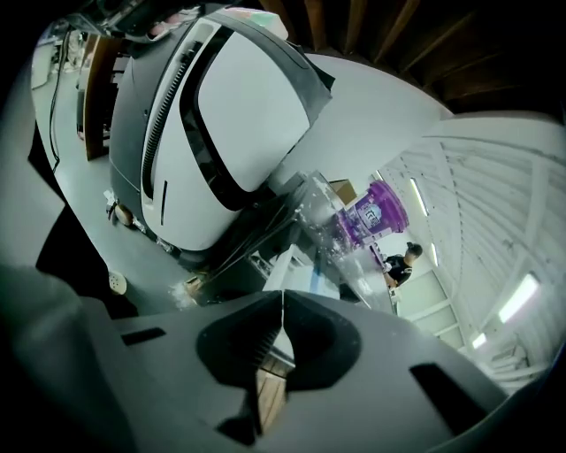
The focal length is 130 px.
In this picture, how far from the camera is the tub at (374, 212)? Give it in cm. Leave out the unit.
30.5
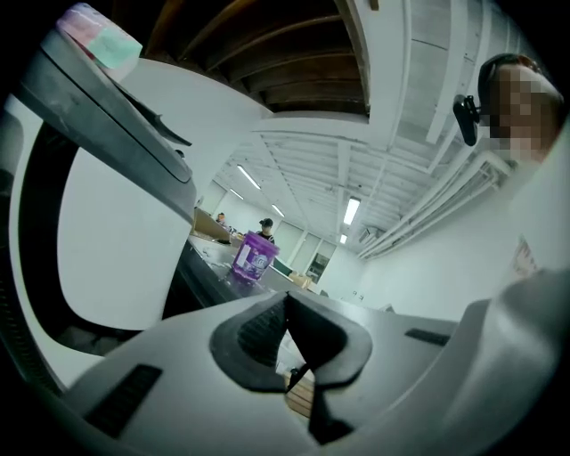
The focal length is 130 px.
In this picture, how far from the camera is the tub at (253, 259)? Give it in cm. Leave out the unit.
49.2
